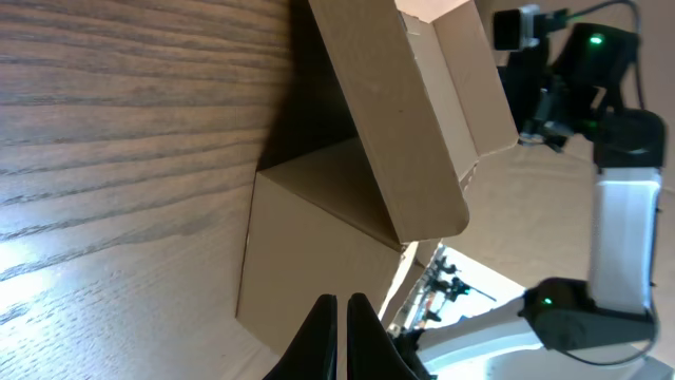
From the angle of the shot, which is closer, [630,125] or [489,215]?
[630,125]

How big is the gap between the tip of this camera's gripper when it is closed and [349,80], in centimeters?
10.0

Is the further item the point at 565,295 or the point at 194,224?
the point at 565,295

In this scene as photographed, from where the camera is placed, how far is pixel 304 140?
24.0 cm

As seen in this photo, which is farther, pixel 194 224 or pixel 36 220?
pixel 194 224

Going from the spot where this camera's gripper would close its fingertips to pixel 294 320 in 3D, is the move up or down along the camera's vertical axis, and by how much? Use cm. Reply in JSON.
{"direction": "down", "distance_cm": 5.3}

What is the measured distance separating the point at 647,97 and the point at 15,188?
1007 mm

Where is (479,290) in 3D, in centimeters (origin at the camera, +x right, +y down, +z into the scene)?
(83.3, 59.8, 202.9)

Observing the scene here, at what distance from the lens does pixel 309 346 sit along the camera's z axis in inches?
2.52

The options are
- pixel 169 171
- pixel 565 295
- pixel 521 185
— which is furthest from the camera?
pixel 521 185

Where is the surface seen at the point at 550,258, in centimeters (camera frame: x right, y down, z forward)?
(60.5, 19.5, 97.5)

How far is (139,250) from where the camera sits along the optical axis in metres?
0.156

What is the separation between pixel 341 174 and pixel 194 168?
95 millimetres

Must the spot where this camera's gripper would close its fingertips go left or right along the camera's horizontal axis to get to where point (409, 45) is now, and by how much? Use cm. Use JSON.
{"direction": "right", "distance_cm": 2.9}

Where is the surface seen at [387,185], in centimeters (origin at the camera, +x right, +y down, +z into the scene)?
(2.2, -0.2, 15.7)

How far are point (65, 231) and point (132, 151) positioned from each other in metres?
0.037

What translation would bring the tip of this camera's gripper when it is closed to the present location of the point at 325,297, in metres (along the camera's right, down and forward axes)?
(-0.003, -0.006, -0.005)

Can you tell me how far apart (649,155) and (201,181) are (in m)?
0.438

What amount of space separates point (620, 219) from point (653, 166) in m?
0.064

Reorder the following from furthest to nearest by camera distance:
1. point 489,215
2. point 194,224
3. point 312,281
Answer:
1. point 489,215
2. point 312,281
3. point 194,224

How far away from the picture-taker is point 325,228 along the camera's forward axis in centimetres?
18.9

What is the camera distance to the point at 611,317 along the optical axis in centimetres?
39.5

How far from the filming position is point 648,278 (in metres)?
0.382

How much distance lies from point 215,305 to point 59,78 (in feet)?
0.567

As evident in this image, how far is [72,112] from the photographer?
10.9cm

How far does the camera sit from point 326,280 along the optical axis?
7.87 inches

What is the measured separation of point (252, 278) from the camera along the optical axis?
9.42 inches
